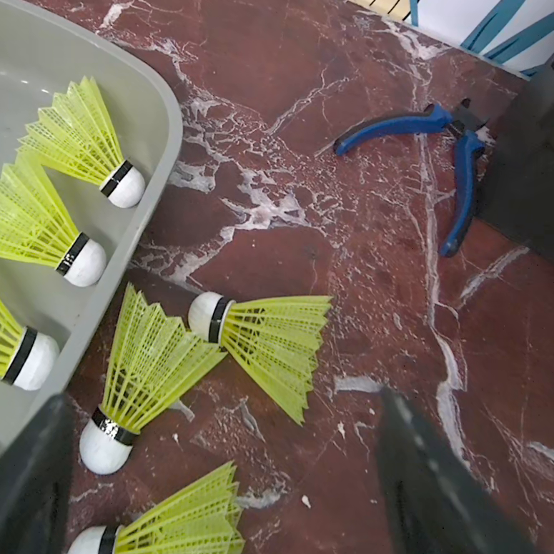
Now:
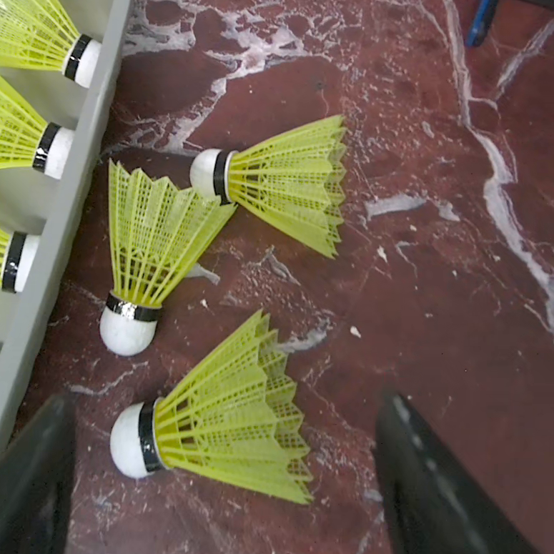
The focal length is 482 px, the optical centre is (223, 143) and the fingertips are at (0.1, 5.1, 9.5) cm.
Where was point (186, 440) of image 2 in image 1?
out of view
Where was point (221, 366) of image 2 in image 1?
[190, 509]
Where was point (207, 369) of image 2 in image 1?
[175, 509]
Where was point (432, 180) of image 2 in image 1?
[395, 370]
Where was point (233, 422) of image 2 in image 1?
out of view
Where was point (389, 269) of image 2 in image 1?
[345, 446]
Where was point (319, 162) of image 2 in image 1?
[308, 337]
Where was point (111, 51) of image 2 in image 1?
[157, 191]
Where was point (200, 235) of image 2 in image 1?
[192, 375]
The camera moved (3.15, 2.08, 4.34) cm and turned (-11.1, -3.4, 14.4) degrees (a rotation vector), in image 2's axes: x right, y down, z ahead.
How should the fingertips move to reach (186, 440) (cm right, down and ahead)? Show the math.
Same point in image 1: out of view, so can't triangulate
Depth by eye ≈ 19.2 cm
Right of the camera ≈ -1.5 cm
Down from the camera ≈ 11.0 cm
Offset = (right, down, depth) − fingertips = (-1.5, 11.0, 19.2) − (0.1, 5.1, 9.5) = (-1.6, 5.9, 9.7) cm
Would the fingertips close on that exact spot? no
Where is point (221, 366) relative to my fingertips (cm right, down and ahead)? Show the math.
Same point in image 1: (190, 509)
Lens distortion: small, but non-square pixels can throw off triangulation
Depth by eye ≈ 18.8 cm
Right of the camera ≈ -0.1 cm
Down from the camera ≈ 8.1 cm
Offset = (right, down, depth) − fingertips = (-0.1, 8.1, 18.8) − (0.1, 5.1, 9.5) = (-0.2, 3.0, 9.3) cm
Would the fingertips close on that exact spot? no
